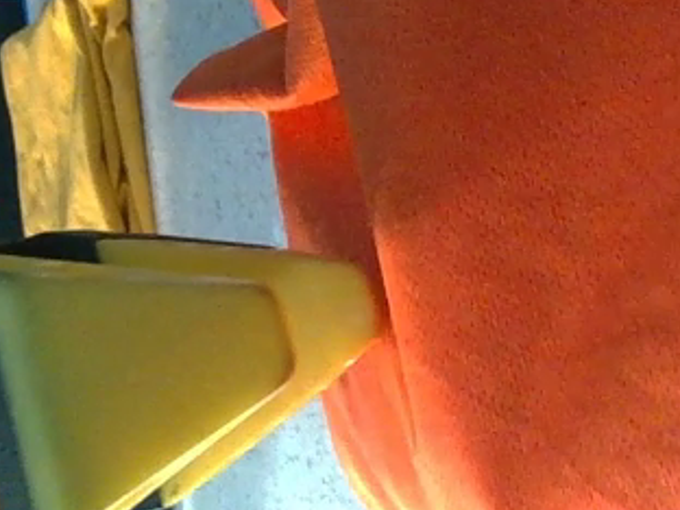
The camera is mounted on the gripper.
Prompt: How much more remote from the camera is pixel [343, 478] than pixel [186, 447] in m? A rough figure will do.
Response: 0.22 metres

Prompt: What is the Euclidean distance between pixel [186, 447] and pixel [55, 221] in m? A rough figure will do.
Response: 0.53 metres

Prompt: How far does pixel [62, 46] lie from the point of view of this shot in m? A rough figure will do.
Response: 0.54 metres

